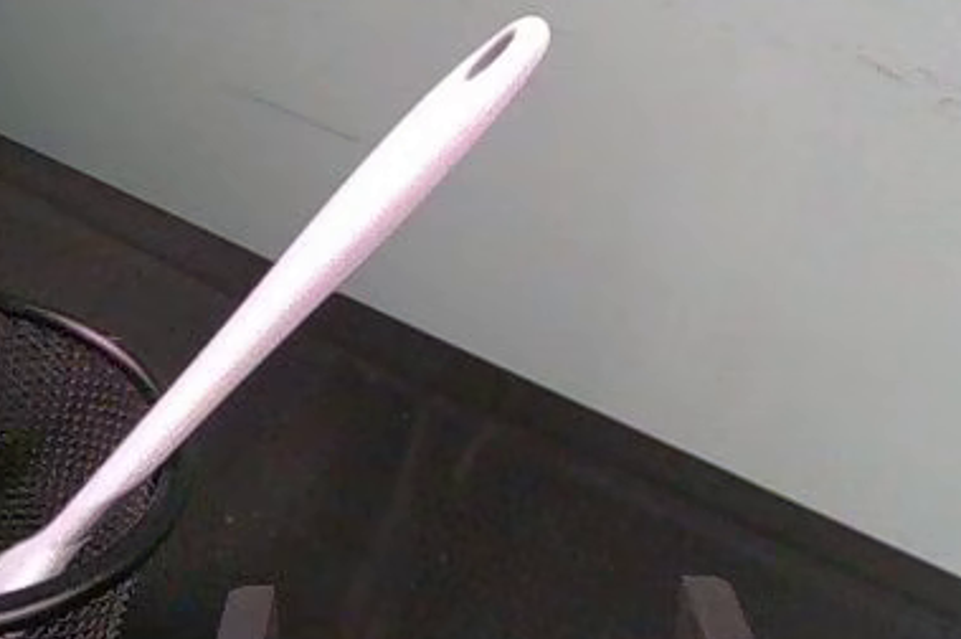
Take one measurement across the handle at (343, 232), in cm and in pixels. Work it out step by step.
Real size ≈ 12.1 cm
Edge pixels: (55, 540), (541, 22)
Apparent size = √((541 - 55)² + (540 - 22)²) = 710 px
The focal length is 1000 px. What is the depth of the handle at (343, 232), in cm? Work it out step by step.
Distance from the camera = focal length × real size / apparent size = 1000 × 12.1 / 710 = 17.0 cm
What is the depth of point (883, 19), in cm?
62.2
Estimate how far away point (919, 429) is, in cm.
71.1
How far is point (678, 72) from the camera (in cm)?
67.2
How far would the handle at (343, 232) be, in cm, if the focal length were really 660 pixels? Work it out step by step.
Distance from the camera = focal length × real size / apparent size = 660 × 12.1 / 710 = 11.2 cm
